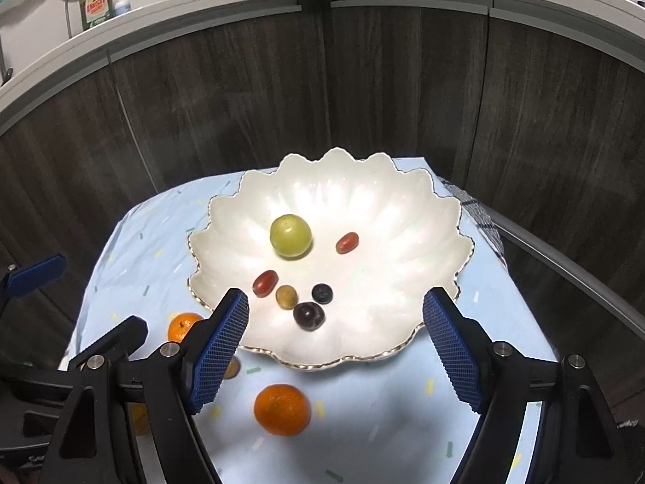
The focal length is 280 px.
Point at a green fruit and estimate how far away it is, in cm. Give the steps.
Pixel: (291, 237)
Opposite edges: (290, 214), (290, 257)
Span in pixels = 257 - 214 = 43 px
True span: about 4.8 cm
Distance from the camera = focal length * true span / span in pixels = 280 * 4.8 / 43 = 31.3 cm
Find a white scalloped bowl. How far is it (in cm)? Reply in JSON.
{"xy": [414, 247], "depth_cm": 31.1}
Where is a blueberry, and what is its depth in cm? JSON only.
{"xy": [322, 293], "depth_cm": 27.1}
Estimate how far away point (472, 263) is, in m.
0.30
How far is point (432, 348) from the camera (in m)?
0.23
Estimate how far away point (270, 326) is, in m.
0.25
